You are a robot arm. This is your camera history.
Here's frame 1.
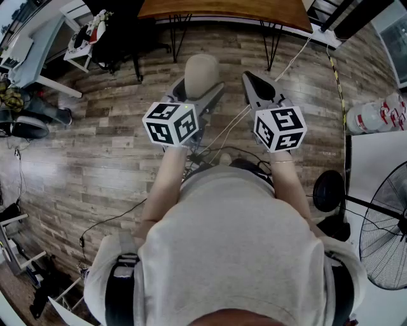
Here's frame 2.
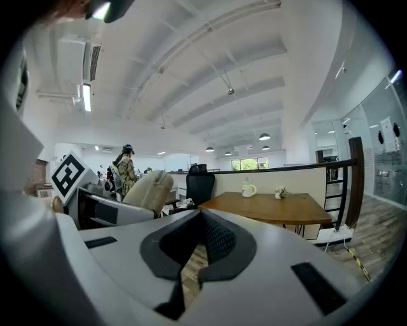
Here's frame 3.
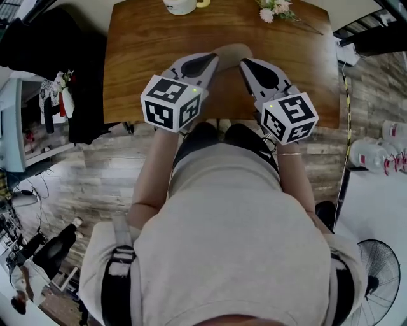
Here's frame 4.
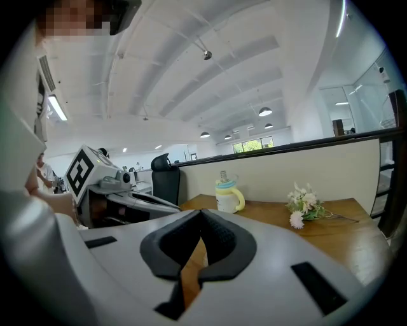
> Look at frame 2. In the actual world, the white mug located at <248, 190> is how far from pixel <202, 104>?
3.74 m
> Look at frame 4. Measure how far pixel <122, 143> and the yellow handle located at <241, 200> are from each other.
4.89 m
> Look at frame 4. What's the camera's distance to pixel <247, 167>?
0.53 m
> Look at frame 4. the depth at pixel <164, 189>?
0.92 m
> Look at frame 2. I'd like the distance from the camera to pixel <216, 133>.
5.78 m
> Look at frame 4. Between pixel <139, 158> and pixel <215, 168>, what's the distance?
4.89 m
